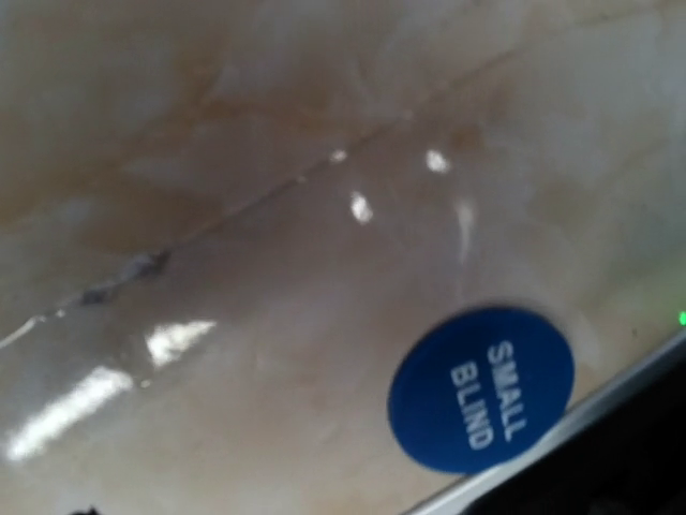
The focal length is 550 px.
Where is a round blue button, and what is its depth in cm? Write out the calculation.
Pixel: (485, 385)
Opposite edges: (399, 443), (562, 335)
Span in the image = sqrt((562 - 399)^2 + (443 - 335)^2) = 196 px
Real span ≈ 5.0 cm
Depth = focal length * real span / span in the image = 550 * 5.0 / 196 = 14.0 cm
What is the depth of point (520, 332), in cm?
13.0
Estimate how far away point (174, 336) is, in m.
0.115
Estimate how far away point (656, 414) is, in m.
0.142
